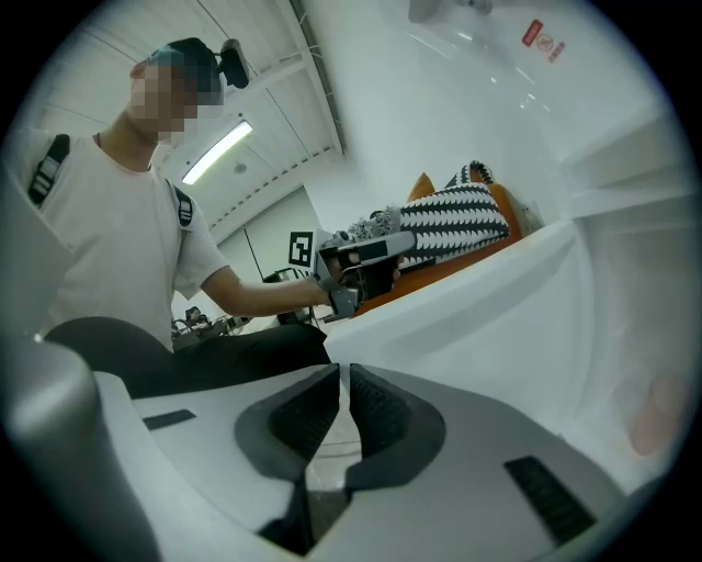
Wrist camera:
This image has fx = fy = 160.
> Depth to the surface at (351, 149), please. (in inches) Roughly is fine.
89
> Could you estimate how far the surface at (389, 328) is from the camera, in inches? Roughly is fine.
4
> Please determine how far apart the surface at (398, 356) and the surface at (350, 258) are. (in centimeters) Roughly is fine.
15
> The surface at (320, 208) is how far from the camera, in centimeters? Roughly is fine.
293
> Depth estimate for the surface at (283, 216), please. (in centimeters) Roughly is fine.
327
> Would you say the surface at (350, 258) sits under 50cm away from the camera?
yes
